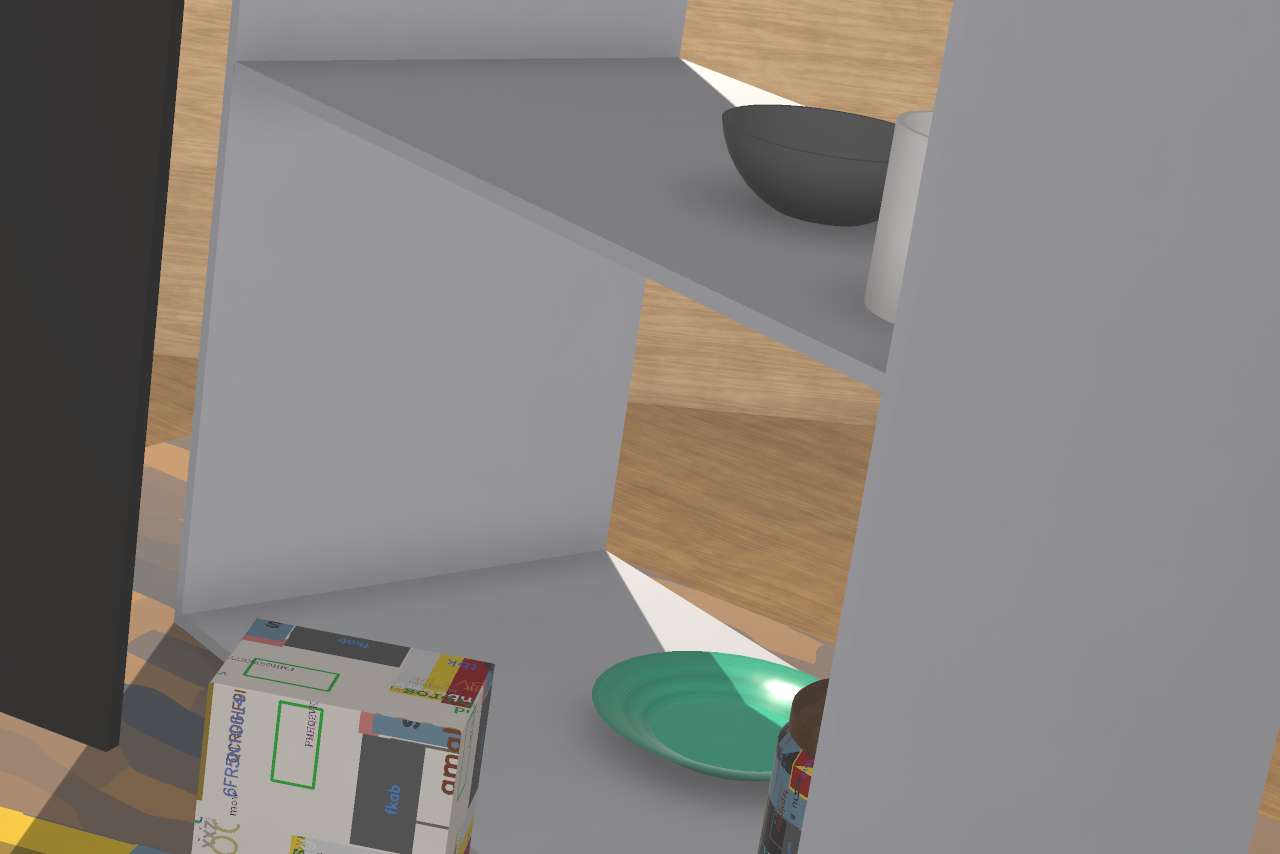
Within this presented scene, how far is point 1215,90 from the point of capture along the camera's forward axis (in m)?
1.054

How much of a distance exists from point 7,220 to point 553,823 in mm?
432

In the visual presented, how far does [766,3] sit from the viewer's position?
13.981ft

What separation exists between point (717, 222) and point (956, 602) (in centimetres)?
22.4

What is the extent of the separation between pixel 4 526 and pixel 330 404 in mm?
420

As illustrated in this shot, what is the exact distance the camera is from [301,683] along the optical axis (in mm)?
1017

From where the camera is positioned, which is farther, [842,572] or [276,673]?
[842,572]

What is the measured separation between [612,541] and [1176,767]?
2.657 meters

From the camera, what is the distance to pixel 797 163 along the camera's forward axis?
3.865ft

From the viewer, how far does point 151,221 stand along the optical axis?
3.280ft

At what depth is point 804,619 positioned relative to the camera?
3670 mm

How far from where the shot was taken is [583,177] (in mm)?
1231

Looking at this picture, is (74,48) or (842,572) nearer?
(74,48)

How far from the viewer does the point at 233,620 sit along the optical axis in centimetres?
146.4

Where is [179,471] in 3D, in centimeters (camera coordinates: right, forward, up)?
(-29.5, 168.9, -2.9)

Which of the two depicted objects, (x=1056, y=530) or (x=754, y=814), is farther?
(x=754, y=814)

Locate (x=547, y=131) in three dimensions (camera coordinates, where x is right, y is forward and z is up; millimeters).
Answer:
(-46, 1311, 147)

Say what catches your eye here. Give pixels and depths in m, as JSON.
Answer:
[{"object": "bowl", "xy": [811, 174], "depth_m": 1.179}]
